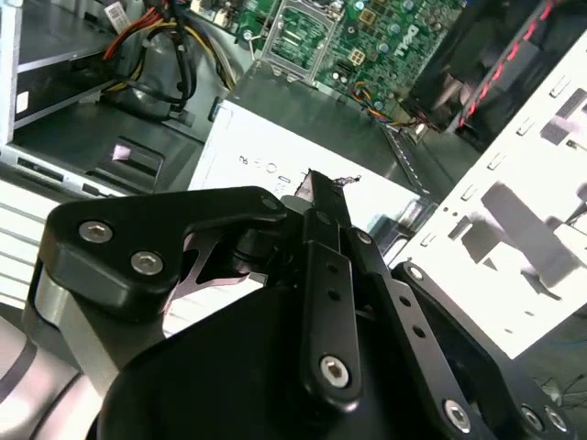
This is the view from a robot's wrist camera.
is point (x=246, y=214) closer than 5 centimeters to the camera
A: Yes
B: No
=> B
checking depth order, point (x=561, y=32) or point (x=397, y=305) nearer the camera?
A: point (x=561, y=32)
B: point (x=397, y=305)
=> B
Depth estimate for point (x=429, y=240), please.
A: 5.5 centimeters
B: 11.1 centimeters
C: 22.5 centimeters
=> C
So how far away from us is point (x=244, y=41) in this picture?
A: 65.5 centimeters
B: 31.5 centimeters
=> B
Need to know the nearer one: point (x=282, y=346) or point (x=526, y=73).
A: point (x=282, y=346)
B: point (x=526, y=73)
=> A
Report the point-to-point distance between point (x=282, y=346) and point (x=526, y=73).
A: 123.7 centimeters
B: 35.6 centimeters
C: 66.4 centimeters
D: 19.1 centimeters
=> D
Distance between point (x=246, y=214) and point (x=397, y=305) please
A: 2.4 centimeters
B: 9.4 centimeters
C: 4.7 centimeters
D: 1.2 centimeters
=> C
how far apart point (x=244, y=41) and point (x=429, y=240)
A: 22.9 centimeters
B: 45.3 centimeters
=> A
